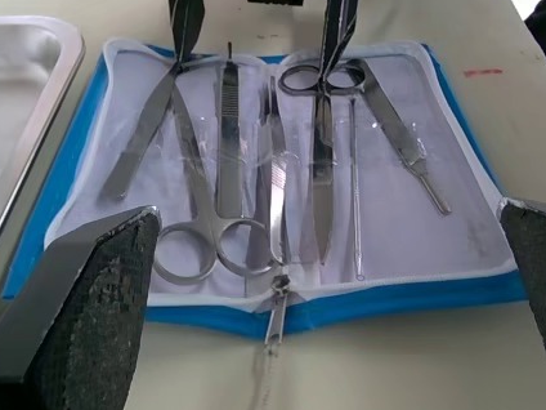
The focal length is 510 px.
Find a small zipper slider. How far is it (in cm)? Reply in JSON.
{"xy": [280, 285], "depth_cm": 17.7}
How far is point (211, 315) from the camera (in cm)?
16.6
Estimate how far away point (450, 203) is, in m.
0.197
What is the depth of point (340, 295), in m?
0.169
